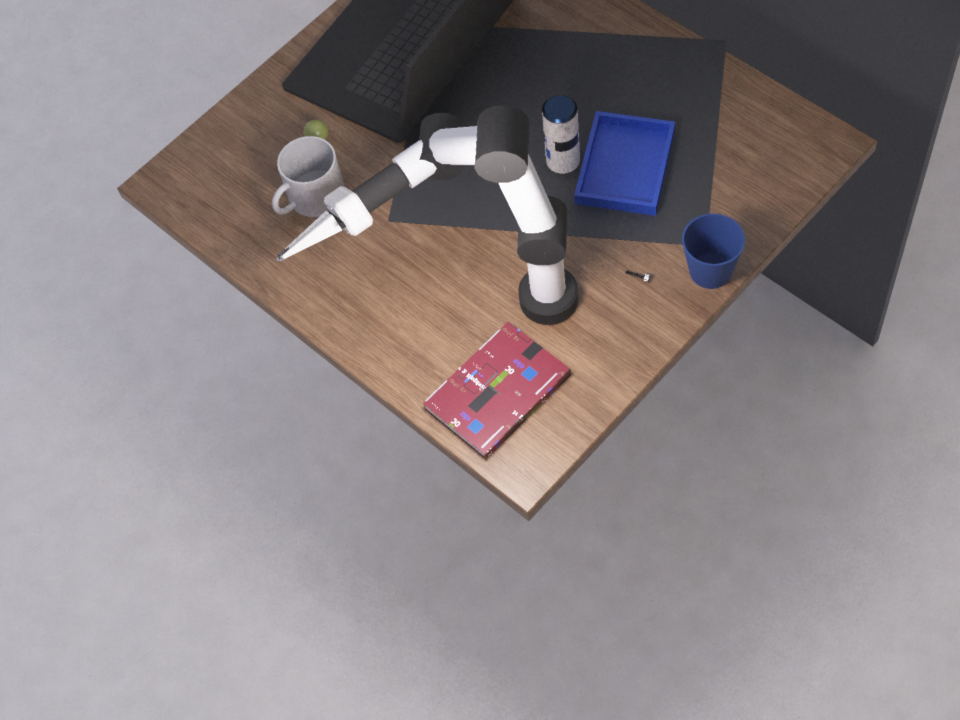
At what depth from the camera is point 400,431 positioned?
3.128 m

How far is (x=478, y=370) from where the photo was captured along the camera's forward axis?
215.3cm

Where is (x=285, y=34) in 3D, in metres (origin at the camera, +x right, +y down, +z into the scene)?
(-0.482, -0.807, 3.699)

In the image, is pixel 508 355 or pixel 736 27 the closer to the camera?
pixel 508 355

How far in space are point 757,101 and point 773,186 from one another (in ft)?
0.546

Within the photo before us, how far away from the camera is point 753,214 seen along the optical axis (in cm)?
226.4

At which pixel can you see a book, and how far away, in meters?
(497, 390), 2.134 meters

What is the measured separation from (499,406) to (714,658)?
964mm

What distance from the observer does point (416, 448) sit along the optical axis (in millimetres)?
3105

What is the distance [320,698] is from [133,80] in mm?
1655

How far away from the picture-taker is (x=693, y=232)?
7.162 ft

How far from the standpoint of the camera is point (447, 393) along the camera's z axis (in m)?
2.139

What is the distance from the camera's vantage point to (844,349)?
3.129 meters

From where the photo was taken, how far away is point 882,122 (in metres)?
2.573

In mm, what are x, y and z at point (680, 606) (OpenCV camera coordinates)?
(388, 477, 2887)

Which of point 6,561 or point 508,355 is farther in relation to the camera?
point 6,561

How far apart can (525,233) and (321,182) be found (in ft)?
1.305

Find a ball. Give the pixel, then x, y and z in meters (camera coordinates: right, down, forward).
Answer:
(316, 129), at (-0.260, -0.366, 2.372)

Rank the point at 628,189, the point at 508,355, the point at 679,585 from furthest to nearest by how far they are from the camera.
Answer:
the point at 679,585
the point at 628,189
the point at 508,355
